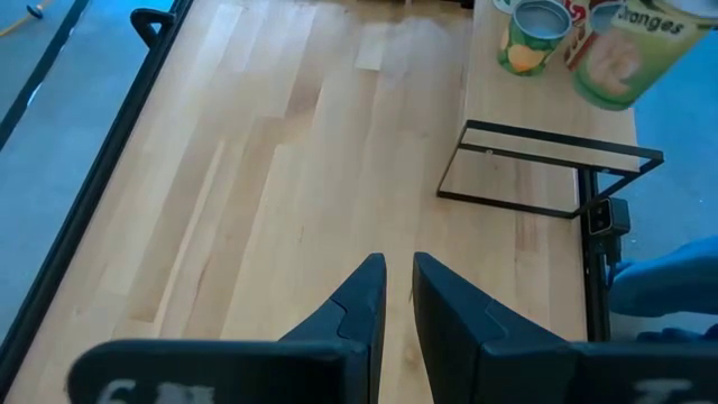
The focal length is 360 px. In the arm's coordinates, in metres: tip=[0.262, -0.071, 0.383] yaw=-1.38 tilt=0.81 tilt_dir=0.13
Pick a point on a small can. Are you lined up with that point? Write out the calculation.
Small can: at (591, 26)
Where the gripper would land if lowered straight down: (353, 357)
Offset right in the picture ≈ 0.256 m
Offset up in the picture ≈ 0.323 m
Picture right, in the arm's axes = (cos(yaw), sin(yaw)) = (cos(-1.38), sin(-1.38)) = (0.190, -0.982)
Picture up, in the arm's axes = (-sin(yaw), cos(yaw)) = (0.982, 0.190)
Move = offset right × picture right + offset up × picture up = 0.256 × (0.190, -0.982) + 0.323 × (0.982, 0.190) = (0.366, -0.190) m
New position = tip + move = (0.262, -0.071) + (0.366, -0.190) = (0.628, -0.261) m
Distance to move = √(0.366² + (-0.190)²) = 0.412 m
Lined up (within 0.02 m)? 0.412 ≥ 0.02, so no
